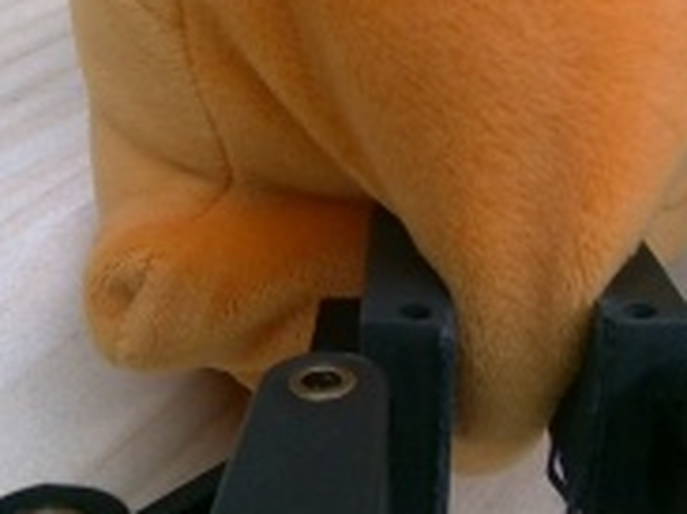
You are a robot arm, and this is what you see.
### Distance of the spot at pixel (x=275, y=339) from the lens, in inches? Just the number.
4.1

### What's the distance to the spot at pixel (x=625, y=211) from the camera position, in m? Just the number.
0.076

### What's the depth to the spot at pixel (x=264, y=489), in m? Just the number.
0.060

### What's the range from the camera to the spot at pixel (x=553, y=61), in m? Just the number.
0.070

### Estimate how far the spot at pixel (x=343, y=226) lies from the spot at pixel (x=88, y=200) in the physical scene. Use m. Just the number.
0.080

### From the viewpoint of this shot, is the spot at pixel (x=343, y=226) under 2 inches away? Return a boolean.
False

